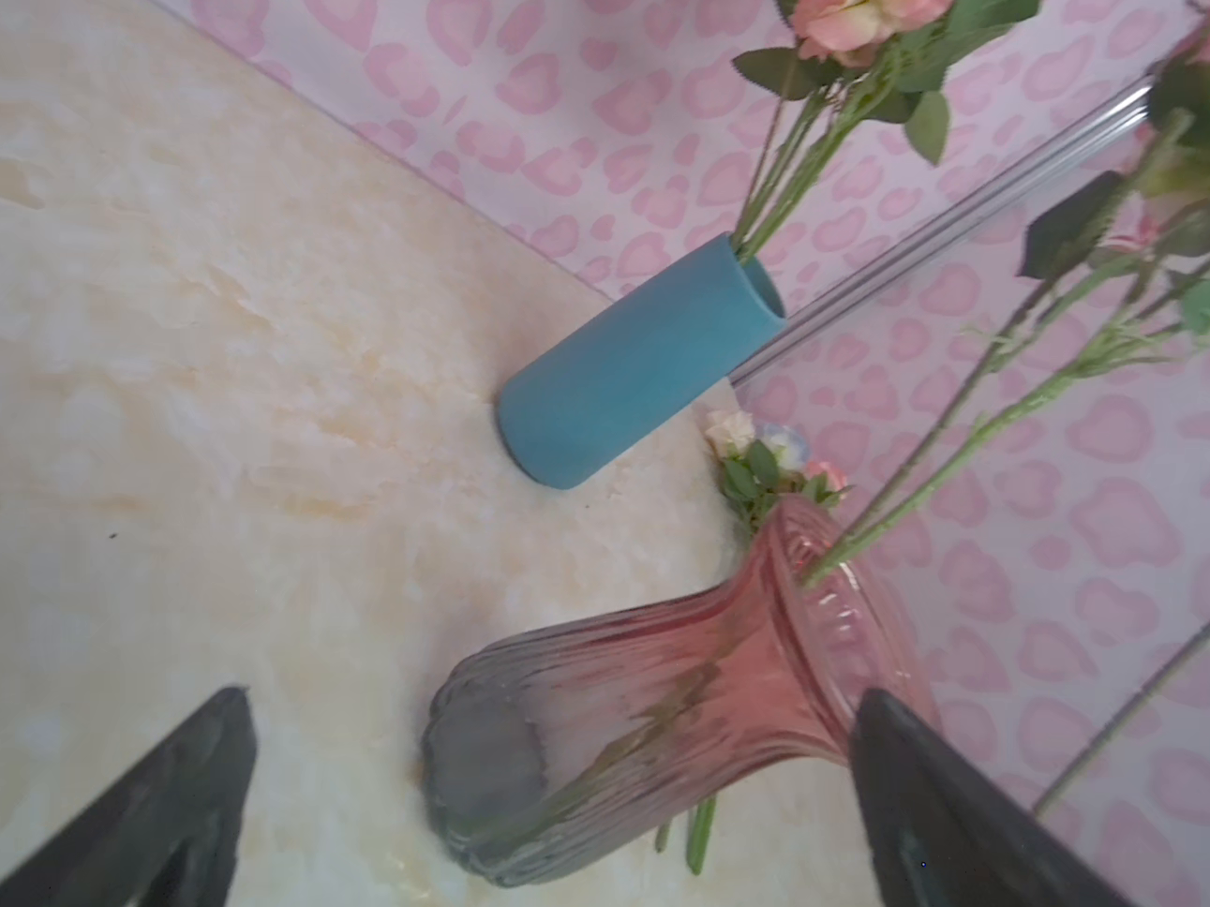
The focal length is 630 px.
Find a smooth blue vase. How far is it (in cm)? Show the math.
Location: (673, 335)
Edge pixels: (600, 312), (674, 413)
Size in the image = sqrt((674 - 600)^2 + (413 - 312)^2) = 125 px
Real size: about 8.4 cm
Distance = focal length * real size / size in the image = 630 * 8.4 / 125 = 42.3 cm
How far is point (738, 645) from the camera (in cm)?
23.4
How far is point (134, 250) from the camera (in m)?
0.35
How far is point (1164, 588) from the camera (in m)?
0.62
